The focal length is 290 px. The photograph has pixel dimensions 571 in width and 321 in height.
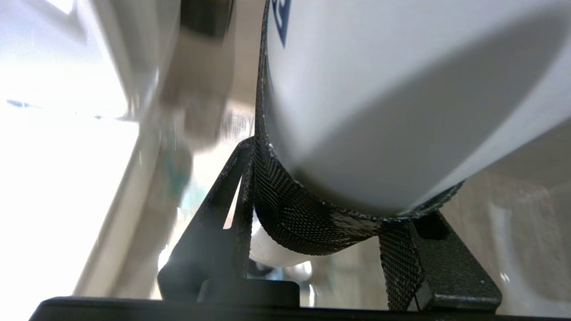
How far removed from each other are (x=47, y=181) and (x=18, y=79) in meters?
0.115

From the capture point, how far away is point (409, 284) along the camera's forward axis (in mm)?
77

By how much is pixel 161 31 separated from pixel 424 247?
15.51 inches

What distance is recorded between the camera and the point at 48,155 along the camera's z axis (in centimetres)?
34.0

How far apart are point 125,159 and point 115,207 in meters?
0.062

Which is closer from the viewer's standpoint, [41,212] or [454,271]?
[454,271]

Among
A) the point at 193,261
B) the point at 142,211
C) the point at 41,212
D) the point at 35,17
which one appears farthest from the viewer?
the point at 142,211

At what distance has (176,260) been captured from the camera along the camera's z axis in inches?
2.84

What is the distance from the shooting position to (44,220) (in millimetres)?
323

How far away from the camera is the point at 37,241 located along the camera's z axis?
1.036 ft

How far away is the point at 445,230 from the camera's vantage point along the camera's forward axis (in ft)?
0.275

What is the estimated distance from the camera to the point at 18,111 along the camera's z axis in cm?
34.1

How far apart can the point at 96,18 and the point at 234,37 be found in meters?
0.377

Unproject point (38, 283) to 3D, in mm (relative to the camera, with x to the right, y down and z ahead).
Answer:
(-265, 132, 304)

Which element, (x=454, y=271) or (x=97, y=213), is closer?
(x=454, y=271)

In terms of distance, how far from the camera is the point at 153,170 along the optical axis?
49.1cm

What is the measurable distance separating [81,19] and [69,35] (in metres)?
0.026

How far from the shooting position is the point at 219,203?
0.088 m

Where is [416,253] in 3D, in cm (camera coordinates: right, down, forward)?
(3.5, 2.5, 7.6)

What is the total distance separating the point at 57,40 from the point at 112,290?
0.338 meters

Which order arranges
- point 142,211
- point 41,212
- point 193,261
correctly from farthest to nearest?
point 142,211 → point 41,212 → point 193,261

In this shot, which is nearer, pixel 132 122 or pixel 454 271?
pixel 454 271

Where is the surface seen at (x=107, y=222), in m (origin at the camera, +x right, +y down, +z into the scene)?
(-0.222, 0.078, 0.355)
